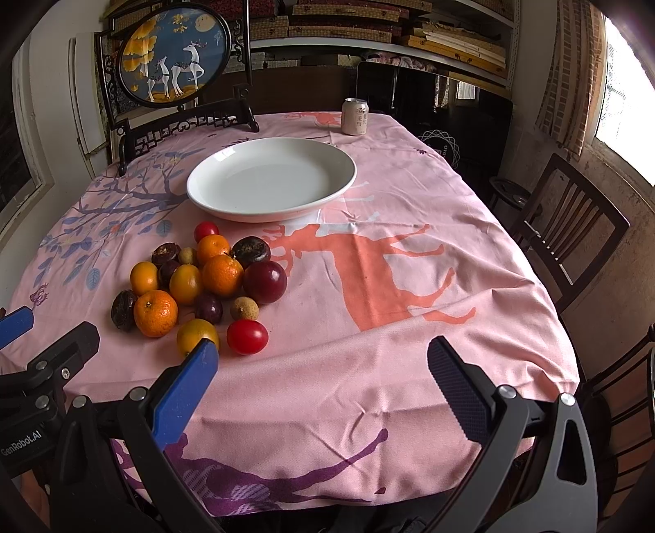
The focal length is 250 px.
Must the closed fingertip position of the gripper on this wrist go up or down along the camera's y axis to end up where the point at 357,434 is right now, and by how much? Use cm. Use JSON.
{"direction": "down", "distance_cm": 7.5}

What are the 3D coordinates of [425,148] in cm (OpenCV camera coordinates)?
(23.2, -27.2, 49.8)

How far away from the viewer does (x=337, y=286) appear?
24.5 centimetres

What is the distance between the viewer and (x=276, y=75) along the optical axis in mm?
989

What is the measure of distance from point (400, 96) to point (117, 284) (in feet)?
4.419

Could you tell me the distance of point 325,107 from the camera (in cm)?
111.4

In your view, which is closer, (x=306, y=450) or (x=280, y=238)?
(x=306, y=450)

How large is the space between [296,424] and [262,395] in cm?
3.3

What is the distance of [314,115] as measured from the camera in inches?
26.85

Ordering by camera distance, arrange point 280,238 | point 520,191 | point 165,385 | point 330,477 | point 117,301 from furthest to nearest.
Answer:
point 520,191 > point 280,238 > point 117,301 > point 330,477 > point 165,385

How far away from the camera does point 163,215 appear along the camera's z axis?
0.319m

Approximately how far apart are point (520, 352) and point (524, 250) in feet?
2.451

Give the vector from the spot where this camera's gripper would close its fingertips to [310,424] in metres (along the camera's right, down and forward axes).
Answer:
(-0.010, 0.067, 0.015)

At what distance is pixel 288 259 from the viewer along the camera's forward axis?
267 millimetres

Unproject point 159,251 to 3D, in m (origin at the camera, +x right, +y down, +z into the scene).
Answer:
(-0.188, -0.019, 0.244)

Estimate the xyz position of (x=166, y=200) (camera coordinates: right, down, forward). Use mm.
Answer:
(-259, -111, 345)

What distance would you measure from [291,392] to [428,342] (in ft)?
0.389

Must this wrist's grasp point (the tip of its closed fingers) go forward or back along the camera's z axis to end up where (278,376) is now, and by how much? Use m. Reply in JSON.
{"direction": "forward", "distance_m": 0.035}

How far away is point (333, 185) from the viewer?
1.173ft

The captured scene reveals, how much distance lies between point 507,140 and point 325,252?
1.654 m

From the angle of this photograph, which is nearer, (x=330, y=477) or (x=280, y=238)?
(x=330, y=477)

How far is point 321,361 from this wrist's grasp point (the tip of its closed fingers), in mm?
54

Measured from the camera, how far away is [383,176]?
40.0 centimetres

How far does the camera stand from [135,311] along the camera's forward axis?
17.7cm

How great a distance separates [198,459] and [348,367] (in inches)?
5.28

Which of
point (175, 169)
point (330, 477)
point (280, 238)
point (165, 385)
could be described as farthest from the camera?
point (175, 169)
